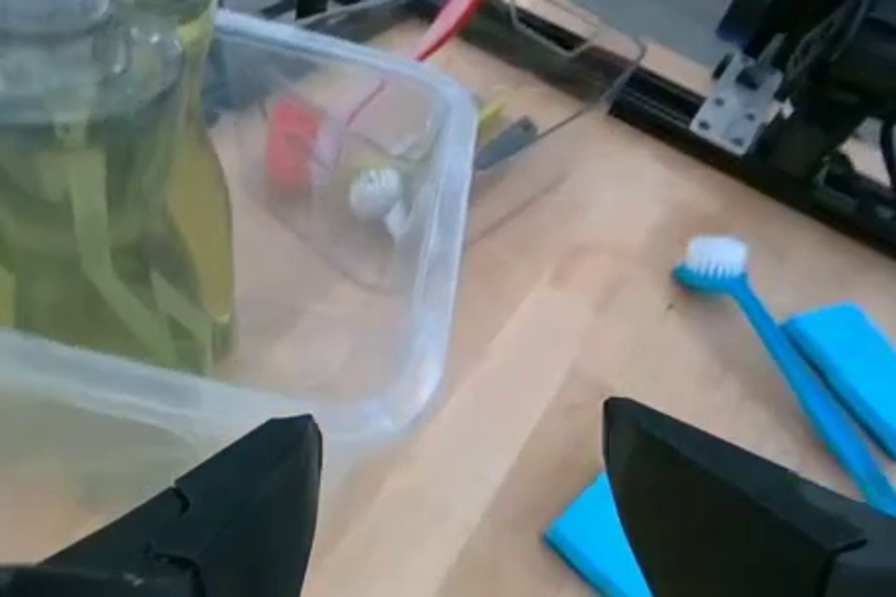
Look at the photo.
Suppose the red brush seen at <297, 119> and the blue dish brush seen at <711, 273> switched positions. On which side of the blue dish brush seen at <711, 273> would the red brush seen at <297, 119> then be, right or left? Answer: Right
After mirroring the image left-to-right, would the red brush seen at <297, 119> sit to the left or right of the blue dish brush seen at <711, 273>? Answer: Right
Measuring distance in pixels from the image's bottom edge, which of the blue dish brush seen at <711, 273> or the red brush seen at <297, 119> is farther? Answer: The red brush
